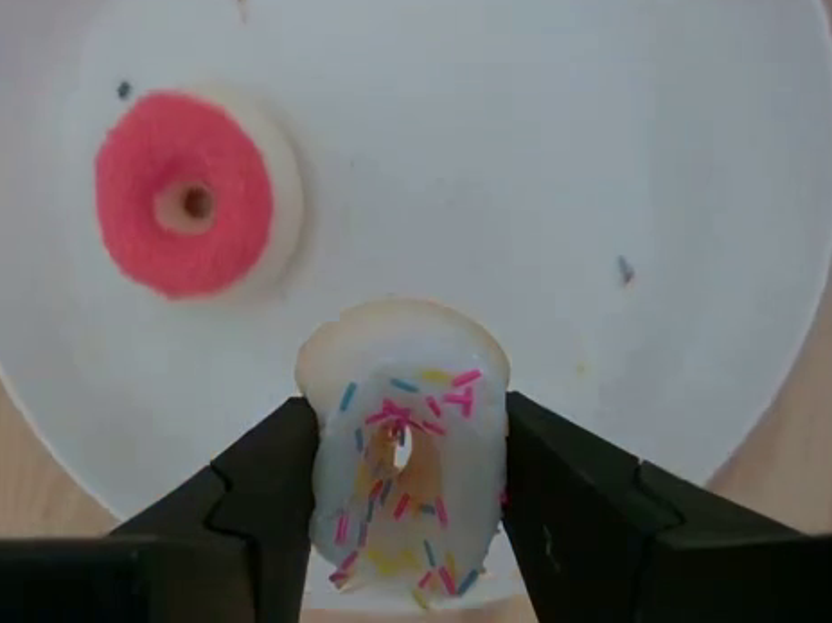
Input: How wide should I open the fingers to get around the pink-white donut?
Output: 0.044 metres
